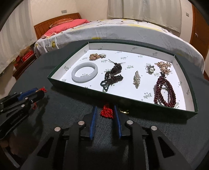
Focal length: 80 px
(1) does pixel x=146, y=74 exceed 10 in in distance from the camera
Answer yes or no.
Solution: No.
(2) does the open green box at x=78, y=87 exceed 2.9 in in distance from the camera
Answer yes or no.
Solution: Yes.
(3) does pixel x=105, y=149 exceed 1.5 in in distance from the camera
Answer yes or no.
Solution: Yes.
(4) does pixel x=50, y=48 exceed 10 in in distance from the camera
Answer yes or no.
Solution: Yes.
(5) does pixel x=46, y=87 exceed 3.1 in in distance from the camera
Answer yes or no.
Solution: Yes.
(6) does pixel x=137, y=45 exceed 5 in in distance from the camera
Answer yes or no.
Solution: Yes.
